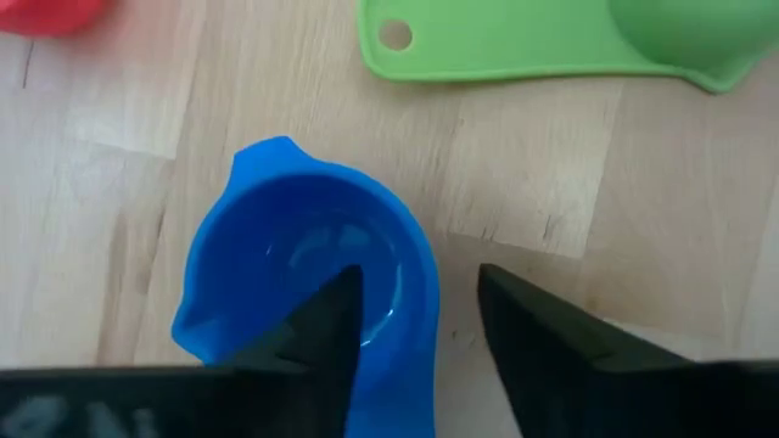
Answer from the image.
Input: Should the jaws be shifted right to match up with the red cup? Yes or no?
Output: no
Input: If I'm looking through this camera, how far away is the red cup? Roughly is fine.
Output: 12 centimetres
